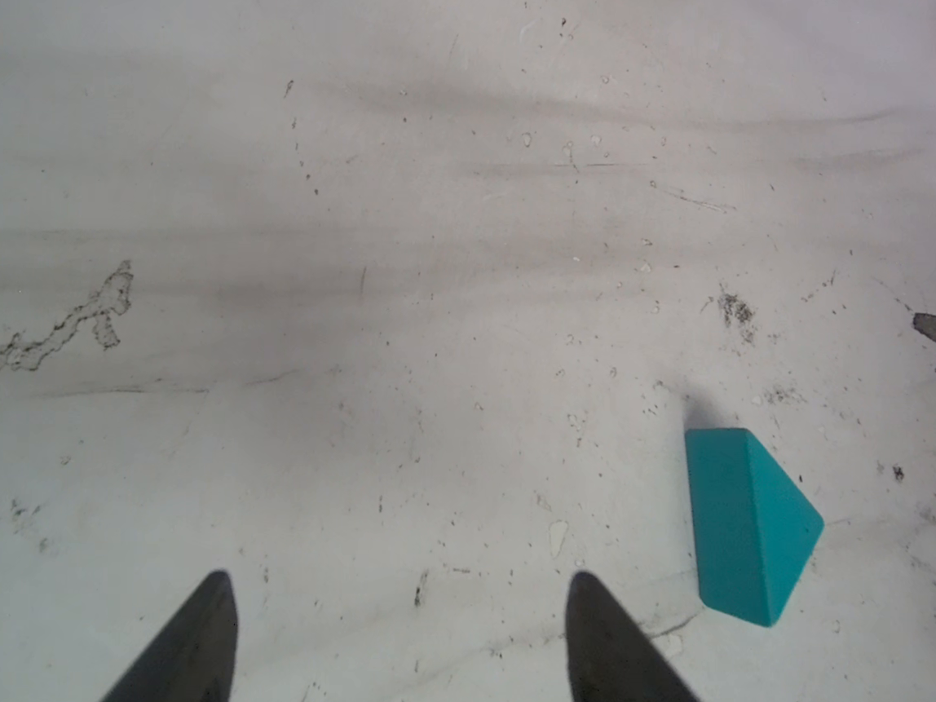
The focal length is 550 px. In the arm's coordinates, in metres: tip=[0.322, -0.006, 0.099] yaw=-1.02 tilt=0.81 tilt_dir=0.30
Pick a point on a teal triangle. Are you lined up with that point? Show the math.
Teal triangle: pixel (739, 531)
Spot straight below the gripper: (331, 553)
Error right in the picture ≈ 0.137 m
Error up in the picture ≈ 0.005 m
Picture right, in the arm's axes = (cos(yaw), sin(yaw)) = (cos(-1.02), sin(-1.02)) = (0.523, -0.852)
Picture up, in the arm's axes = (-sin(yaw), cos(yaw)) = (0.852, 0.523)
Move = error right * picture right + error up * picture up = 0.137 * (0.523, -0.852) + 0.005 * (0.852, 0.523) = (0.076, -0.114) m
Goal = tip + move = (0.322, -0.006) + (0.076, -0.114) = (0.398, -0.120) m
Distance to move = sqrt(0.076^2 + (-0.114)^2) = 0.137 m
Lined up (within 0.02 m)? 0.137 >= 0.02, so no
